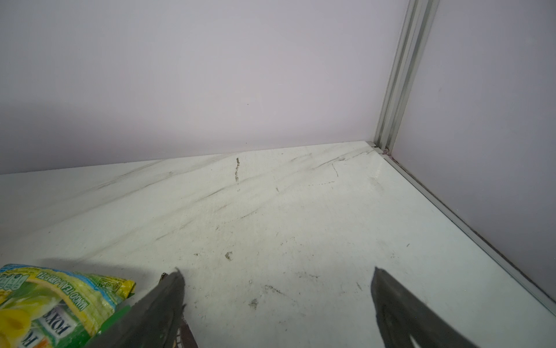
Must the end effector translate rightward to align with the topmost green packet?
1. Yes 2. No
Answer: 2.
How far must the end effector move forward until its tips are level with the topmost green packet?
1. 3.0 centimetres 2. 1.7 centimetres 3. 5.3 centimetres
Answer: 1.
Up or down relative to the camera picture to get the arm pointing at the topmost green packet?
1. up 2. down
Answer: 2.
